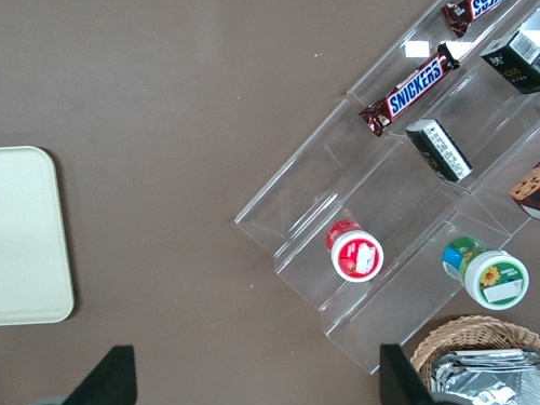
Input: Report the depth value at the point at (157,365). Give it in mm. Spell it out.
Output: Six hundred forty-five millimetres
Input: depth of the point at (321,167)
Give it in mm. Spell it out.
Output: Five hundred eighty-four millimetres
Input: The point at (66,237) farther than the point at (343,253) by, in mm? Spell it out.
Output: Two hundred thirteen millimetres
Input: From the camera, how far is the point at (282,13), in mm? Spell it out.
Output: Five hundred fifty-seven millimetres
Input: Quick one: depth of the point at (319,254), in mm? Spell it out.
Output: Five hundred seventy-four millimetres
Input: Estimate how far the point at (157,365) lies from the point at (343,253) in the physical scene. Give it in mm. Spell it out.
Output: Three hundred eighty-eight millimetres
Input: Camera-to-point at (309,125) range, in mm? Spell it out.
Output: Five hundred seventy-eight millimetres
